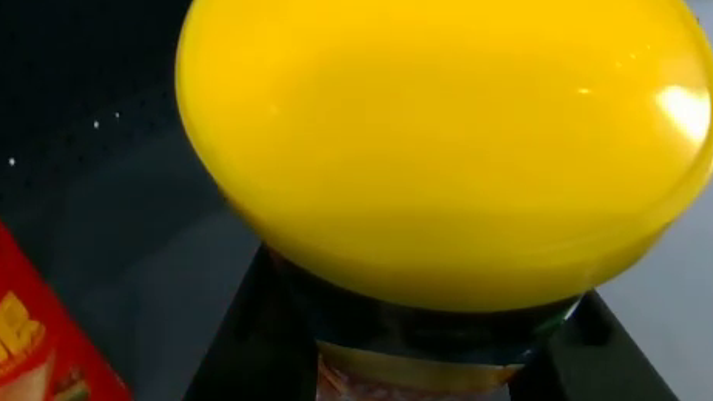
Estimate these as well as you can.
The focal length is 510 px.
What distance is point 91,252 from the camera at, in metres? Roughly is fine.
approximately 0.41m

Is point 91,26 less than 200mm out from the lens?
no

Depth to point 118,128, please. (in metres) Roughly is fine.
approximately 0.50m

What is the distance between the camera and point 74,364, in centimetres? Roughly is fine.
approximately 24cm

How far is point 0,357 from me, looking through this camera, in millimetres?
approximately 205mm

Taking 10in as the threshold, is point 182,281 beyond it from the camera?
yes

